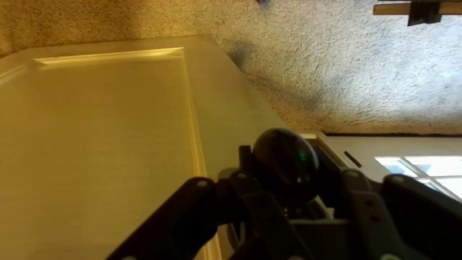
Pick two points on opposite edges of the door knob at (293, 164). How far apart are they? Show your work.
Actual size: about 3.6 cm
Edge pixels: (252, 154), (318, 171)
Size in pixels = sqrt((318 - 252)^2 + (171 - 154)^2) = 68 px
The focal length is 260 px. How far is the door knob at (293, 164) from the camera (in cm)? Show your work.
Distance from the camera = focal length * actual size / size in pixels = 260 * 3.6 / 68 = 13.8 cm
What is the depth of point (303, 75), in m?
1.114
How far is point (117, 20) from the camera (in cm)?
90.9
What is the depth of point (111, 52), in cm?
75.7
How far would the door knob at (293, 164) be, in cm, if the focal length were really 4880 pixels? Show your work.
Distance from the camera = focal length * actual size / size in pixels = 4880 * 3.6 / 68 = 258.4 cm
